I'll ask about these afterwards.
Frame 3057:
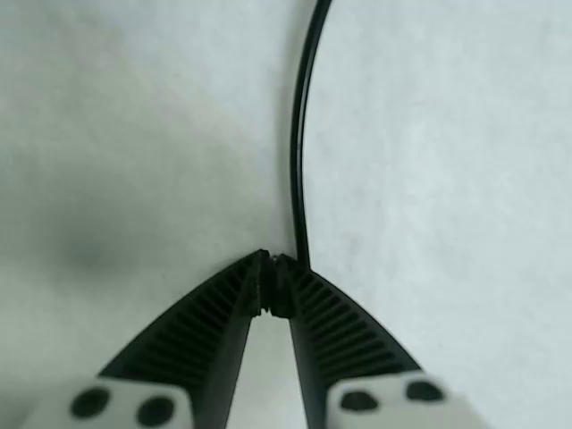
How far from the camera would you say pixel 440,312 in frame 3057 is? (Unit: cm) Around 14.7 centimeters
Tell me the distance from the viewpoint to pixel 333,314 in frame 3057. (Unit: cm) Around 10.2 centimeters
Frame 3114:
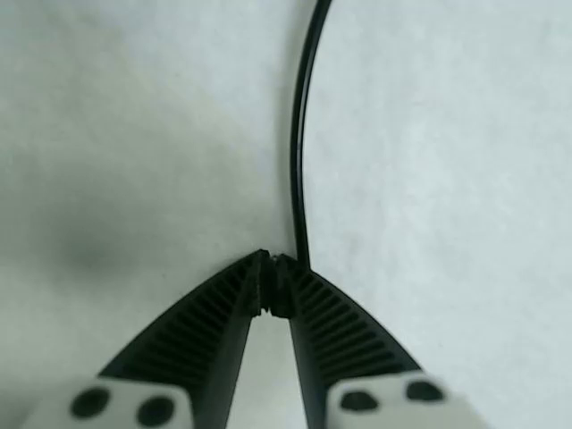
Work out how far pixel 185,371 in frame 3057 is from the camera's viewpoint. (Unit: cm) Around 8.4 centimeters
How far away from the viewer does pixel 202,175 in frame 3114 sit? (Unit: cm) Around 12.0 centimeters
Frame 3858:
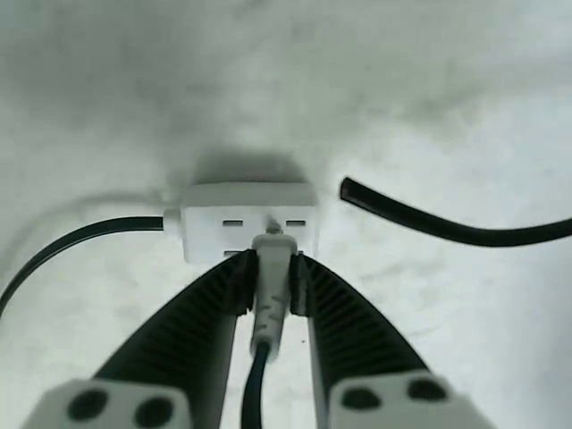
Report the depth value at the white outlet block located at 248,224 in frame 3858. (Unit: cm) Around 13.8 centimeters
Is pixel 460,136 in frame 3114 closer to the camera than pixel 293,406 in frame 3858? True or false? True
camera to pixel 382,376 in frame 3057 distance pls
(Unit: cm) Around 8.1 centimeters
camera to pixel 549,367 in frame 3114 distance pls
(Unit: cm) Around 16.1 centimeters
